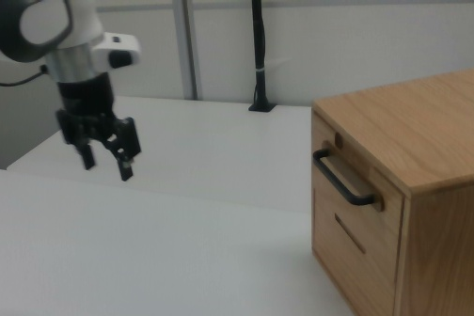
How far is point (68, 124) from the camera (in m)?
0.892
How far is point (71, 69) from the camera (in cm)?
76.2
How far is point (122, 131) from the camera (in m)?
0.811
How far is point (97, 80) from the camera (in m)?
0.797
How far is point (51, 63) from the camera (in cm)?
76.7
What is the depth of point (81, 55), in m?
0.754
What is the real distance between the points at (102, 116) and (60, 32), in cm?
15.4
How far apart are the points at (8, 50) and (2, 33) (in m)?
0.021
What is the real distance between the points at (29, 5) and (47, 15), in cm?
2.7
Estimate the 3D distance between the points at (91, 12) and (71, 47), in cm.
5.3
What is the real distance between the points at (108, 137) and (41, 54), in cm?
18.4
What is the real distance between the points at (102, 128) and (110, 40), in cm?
12.5
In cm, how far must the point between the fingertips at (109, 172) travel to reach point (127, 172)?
5.2
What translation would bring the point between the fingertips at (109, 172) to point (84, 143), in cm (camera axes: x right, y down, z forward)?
-4.0, -4.6, -0.6
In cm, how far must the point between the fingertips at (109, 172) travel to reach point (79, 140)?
7.1
